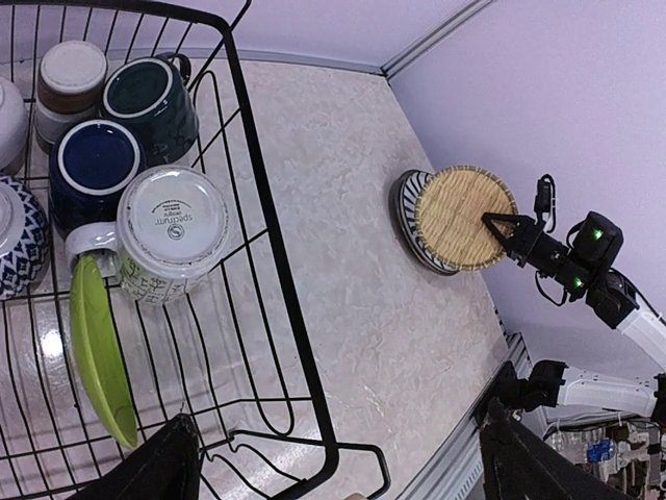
If the photo were rotated a quarter turn clockwise, would the dark blue mug at column 98, row 156 end up nearer the bottom or top?
top
Would swinging the camera left bring the dark green mug at column 147, row 98 closer to the middle of the image?
yes
